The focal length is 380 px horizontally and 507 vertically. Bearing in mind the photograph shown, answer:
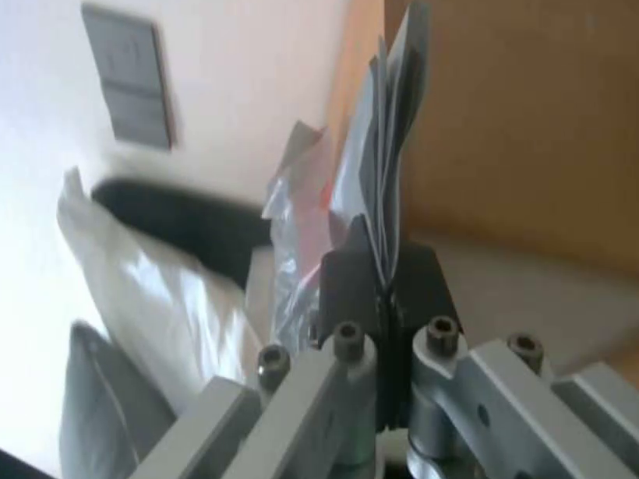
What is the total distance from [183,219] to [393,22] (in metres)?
0.56

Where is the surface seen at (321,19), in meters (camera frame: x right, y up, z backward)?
(0.003, 0.209, -0.472)

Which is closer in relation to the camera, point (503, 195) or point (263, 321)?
point (503, 195)

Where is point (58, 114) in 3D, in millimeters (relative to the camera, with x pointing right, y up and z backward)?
(-412, 149, -610)

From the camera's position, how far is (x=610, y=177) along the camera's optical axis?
0.20 metres

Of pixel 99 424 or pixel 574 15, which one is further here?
pixel 99 424

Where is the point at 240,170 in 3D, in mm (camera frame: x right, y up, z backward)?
(-137, 91, -664)

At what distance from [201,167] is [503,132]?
0.56m

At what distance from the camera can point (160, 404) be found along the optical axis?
2.227ft

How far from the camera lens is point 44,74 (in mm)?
560

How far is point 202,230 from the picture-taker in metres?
0.69

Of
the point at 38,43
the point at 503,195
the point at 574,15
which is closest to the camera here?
the point at 503,195

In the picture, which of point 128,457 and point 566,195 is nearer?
point 566,195

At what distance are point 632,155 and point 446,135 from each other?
4.85 inches

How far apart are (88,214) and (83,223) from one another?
0.047ft

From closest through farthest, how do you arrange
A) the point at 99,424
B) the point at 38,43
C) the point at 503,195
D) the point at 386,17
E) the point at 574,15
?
the point at 503,195 → the point at 386,17 → the point at 574,15 → the point at 38,43 → the point at 99,424

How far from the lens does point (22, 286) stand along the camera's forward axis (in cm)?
97.9

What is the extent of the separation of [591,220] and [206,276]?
0.58 m

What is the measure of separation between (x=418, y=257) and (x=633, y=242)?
5.38 inches

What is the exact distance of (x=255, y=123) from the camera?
0.59 meters

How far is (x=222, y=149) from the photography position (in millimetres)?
635

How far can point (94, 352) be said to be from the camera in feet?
2.12

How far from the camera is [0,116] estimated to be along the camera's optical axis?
0.61 meters
